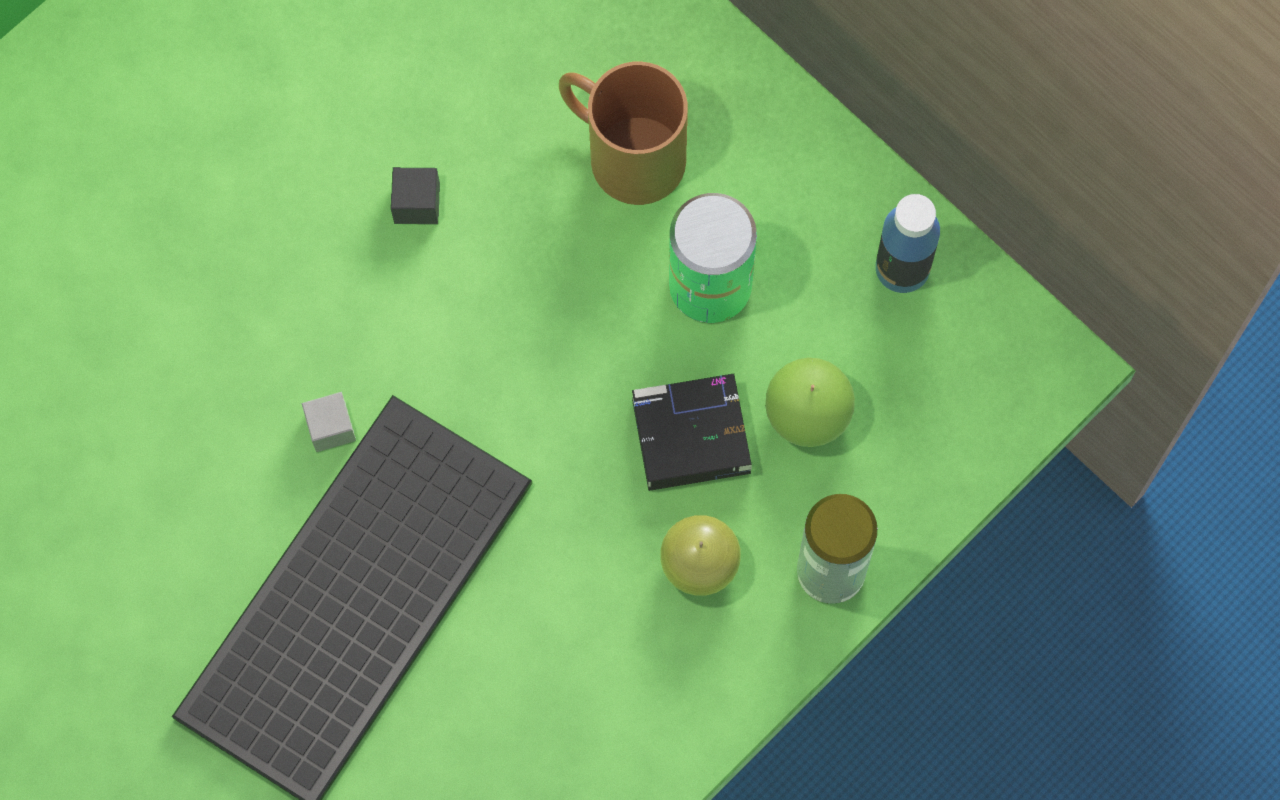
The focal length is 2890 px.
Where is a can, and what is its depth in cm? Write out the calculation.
Location: (836, 548)
Edge pixels: (802, 540), (870, 557)
Size in pixels = √((870 - 802)² + (557 - 540)²) = 70 px
Actual size ≈ 5.1 cm
Distance from the camera = focal length × actual size / size in pixels = 2890 × 5.1 / 70 = 210.6 cm
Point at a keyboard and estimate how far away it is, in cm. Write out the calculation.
Location: (352, 601)
Edge pixels: (243, 763), (460, 436)
Size in pixels = √((460 - 243)² + (763 - 436)²) = 392 px
Actual size ≈ 30.0 cm
Distance from the camera = focal length × actual size / size in pixels = 2890 × 30.0 / 392 = 221.2 cm
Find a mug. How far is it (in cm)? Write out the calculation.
Location: (633, 123)
Edge pixels: (590, 146), (687, 106)
Size in pixels = √((687 - 590)² + (146 - 106)²) = 105 px
Actual size ≈ 8.6 cm
Distance from the camera = focal length × actual size / size in pixels = 2890 × 8.6 / 105 = 236.7 cm
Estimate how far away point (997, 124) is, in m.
2.665
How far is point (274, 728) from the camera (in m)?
2.178
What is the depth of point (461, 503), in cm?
223.2
